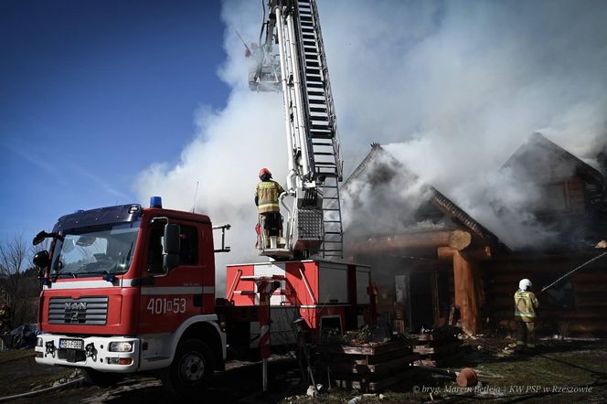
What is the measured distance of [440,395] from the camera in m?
6.44

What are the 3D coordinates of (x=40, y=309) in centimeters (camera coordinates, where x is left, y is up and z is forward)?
(369, -151, 636)

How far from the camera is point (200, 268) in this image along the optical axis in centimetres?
657

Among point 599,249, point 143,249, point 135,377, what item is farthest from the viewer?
point 599,249

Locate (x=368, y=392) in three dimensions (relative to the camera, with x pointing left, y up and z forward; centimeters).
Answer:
(-93, -272, 647)

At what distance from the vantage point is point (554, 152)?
1458 cm

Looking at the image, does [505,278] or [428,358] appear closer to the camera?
[428,358]

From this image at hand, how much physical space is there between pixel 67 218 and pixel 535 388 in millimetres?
7481

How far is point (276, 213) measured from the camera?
8992mm

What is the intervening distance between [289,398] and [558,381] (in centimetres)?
456

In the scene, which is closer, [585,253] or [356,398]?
[356,398]

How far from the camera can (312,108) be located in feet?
33.0

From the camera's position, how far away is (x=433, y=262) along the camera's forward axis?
1495cm

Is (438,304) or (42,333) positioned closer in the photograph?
(42,333)

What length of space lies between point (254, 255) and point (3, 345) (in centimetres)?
750

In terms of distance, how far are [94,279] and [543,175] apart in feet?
45.0

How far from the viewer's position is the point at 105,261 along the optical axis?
5.92 meters

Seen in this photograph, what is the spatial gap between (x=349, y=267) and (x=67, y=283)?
5085 mm

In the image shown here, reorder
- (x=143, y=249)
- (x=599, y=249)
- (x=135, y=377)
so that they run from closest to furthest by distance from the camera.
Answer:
(x=143, y=249) < (x=135, y=377) < (x=599, y=249)

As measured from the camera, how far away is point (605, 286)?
13.2 metres

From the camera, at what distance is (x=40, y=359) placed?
19.9ft

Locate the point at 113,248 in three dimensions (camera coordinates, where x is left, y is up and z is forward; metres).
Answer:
(2.49, -0.61, 5.94)

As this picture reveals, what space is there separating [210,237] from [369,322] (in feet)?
14.2
